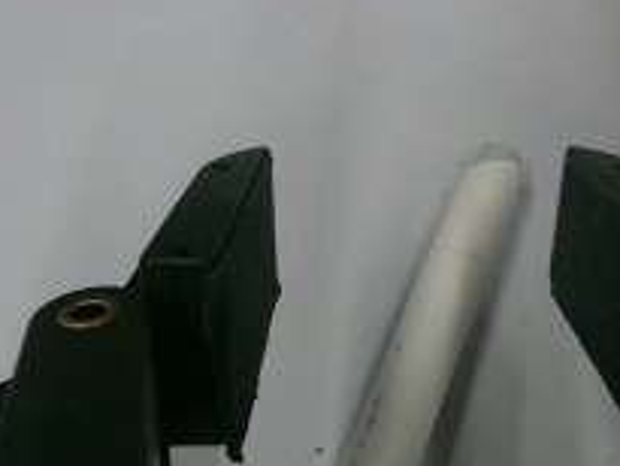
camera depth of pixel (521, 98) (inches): 6.2
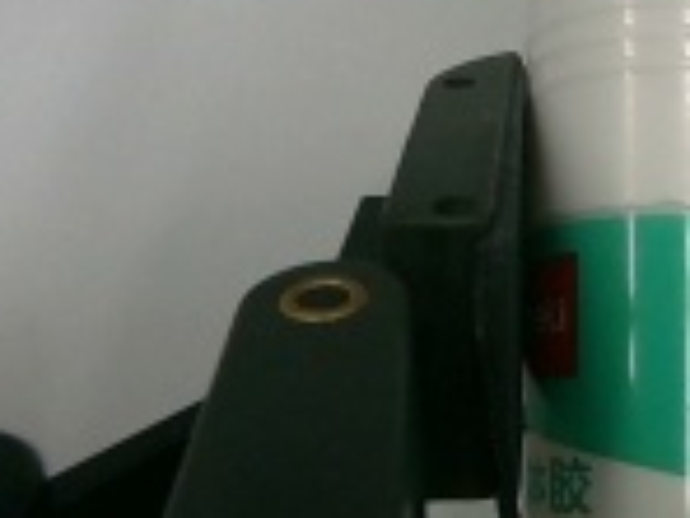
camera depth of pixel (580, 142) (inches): 3.5
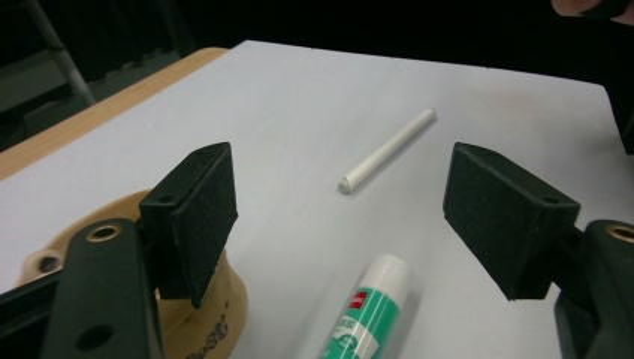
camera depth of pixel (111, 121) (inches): 14.7
